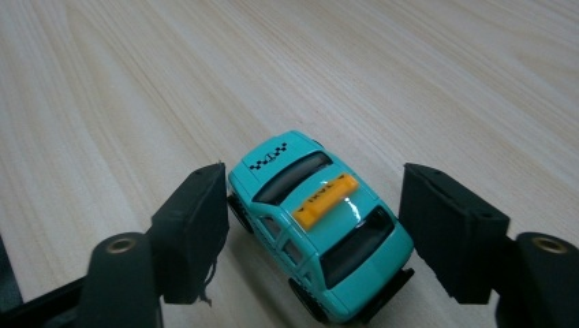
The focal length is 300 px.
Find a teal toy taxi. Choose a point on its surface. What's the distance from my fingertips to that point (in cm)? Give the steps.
Where the fingertips would meet: at (312, 181), depth ~ 11.2 cm
Teal toy taxi: at (321, 205), depth ~ 8.9 cm
Forward = object depth - fingertip depth = 8.9 - 11.2 = -2.3 cm
Right of the fingertips ~ 0.1 cm
Down from the fingertips ~ 0.6 cm
Distance = sqrt(forward**2 + right**2 + down**2) = sqrt((-2.3)**2 + 0.1**2 + 0.6**2) = 2.4 cm
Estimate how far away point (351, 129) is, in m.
0.137
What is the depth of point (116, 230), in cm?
11.6
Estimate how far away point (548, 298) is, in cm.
4.8
